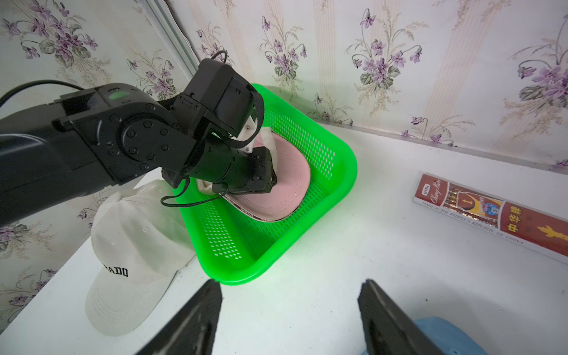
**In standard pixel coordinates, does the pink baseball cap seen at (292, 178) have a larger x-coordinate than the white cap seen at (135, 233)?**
yes

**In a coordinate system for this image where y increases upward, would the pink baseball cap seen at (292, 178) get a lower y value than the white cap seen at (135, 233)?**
no

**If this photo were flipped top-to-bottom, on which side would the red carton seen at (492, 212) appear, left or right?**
right

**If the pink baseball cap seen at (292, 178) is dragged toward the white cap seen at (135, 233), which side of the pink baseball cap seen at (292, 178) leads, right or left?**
left

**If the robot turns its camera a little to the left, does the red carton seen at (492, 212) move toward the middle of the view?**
no

